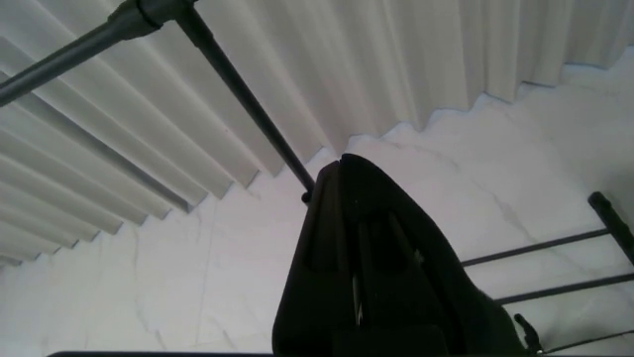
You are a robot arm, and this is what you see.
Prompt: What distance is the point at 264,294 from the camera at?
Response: 1.346 m

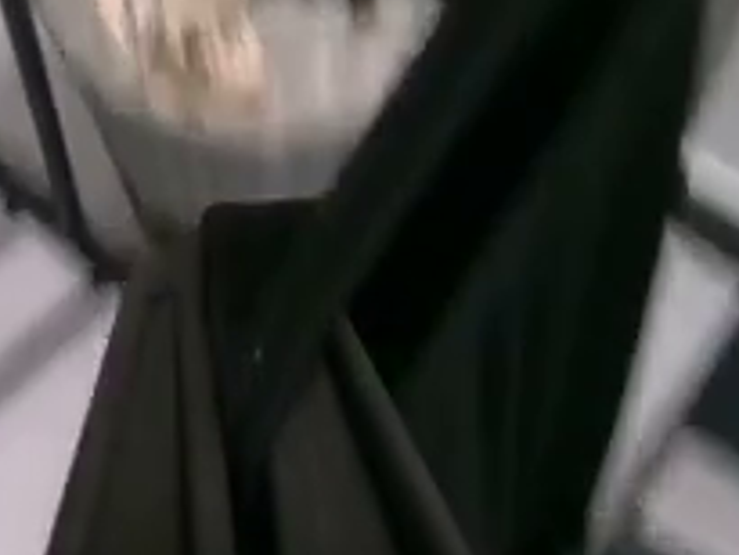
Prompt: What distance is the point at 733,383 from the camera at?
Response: 0.631 m

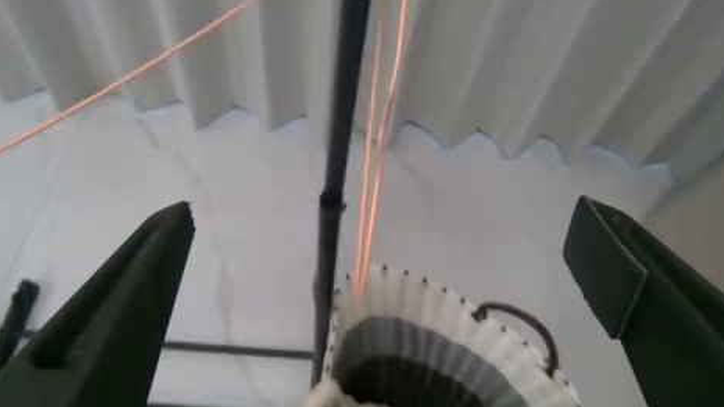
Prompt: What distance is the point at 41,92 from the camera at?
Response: 1.479 m

